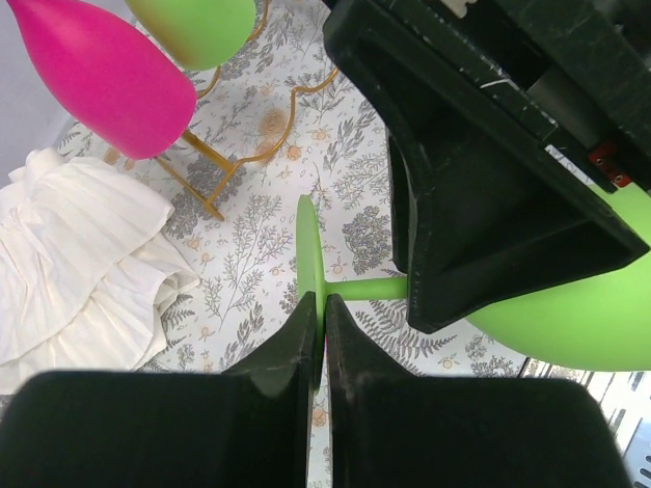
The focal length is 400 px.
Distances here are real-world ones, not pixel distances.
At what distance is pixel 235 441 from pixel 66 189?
22.98 inches

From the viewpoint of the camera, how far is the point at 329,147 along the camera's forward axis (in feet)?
1.555

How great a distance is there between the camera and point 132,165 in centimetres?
56.6

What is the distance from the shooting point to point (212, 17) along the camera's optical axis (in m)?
0.295

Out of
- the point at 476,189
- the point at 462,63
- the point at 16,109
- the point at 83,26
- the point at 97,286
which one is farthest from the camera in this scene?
the point at 16,109

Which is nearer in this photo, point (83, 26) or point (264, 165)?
point (83, 26)

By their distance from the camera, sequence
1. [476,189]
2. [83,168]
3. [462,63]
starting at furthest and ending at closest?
[83,168], [476,189], [462,63]

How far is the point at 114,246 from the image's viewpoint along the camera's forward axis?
1.580 ft

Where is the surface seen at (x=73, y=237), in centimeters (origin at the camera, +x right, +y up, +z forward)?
(-31.1, 0.8, 49.4)

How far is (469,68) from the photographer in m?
0.075

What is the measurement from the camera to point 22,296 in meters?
0.517

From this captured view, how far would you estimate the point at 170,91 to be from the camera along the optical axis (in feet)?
0.974

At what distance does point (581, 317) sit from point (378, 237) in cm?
29.3

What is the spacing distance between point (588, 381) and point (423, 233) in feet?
1.038

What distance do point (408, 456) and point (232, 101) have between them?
0.565 metres

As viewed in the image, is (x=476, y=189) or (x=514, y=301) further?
(x=514, y=301)

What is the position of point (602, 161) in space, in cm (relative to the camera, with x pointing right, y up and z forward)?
(7.2, 2.1, 10.4)

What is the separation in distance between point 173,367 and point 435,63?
0.467 m

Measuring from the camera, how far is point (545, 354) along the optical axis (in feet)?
0.495

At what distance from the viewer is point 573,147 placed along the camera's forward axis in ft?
0.333

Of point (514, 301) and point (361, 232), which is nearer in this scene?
point (514, 301)

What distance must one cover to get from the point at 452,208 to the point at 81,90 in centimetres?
26.0

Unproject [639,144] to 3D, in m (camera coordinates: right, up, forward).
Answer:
(0.070, 0.022, 0.089)
